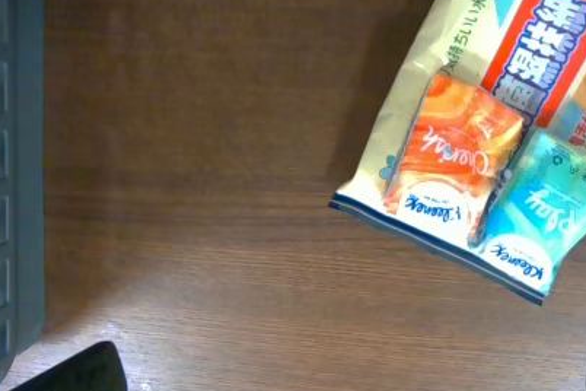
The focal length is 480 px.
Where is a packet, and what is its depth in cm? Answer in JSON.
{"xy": [564, 188], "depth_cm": 22.9}
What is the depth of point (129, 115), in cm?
30.1
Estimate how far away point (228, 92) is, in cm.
29.5
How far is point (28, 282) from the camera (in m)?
0.29
